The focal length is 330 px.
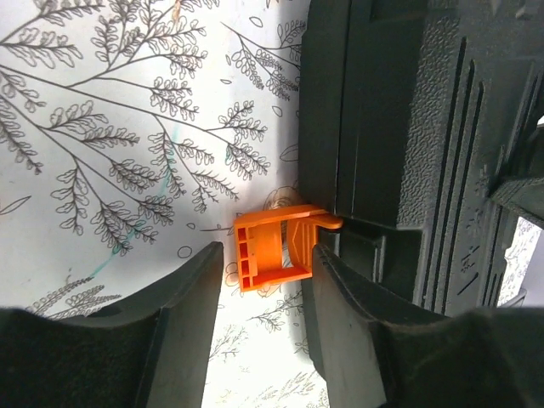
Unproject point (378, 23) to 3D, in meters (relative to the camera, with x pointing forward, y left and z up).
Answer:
(0.109, -0.035, 0.061)

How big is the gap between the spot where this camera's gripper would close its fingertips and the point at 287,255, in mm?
29

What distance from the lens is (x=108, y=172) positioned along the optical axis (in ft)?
0.369

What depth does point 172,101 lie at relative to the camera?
11.9cm

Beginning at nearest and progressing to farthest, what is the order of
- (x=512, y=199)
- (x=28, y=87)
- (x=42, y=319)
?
(x=42, y=319) → (x=28, y=87) → (x=512, y=199)

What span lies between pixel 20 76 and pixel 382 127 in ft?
0.369

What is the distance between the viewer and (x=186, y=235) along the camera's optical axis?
138 millimetres

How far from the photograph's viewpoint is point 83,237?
113 millimetres

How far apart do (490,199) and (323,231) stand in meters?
0.096

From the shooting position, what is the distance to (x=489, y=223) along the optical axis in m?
0.181

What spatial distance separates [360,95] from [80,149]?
97 mm

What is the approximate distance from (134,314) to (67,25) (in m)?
0.084

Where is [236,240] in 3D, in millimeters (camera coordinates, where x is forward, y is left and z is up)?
(149, 17, -15)

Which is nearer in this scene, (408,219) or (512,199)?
(408,219)

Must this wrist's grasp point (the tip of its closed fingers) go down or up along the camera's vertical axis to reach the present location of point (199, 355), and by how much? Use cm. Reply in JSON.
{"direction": "down", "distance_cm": 2.8}

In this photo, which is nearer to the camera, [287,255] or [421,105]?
[421,105]

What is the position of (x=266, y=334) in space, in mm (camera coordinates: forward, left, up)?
(188, 4, -72)

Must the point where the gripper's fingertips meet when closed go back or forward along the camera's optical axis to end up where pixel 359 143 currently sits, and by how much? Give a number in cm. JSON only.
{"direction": "back", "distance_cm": 2.5}

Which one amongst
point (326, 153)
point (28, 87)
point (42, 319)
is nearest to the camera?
point (42, 319)

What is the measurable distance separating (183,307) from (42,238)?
57 mm

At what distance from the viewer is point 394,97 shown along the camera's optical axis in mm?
111

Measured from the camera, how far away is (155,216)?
0.127m

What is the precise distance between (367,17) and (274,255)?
4.32 inches

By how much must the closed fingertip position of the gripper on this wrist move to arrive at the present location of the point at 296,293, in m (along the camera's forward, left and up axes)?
(0.046, -0.017, -0.032)

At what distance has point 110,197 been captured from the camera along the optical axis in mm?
115

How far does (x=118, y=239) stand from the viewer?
121 millimetres

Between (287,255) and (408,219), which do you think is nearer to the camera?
(408,219)
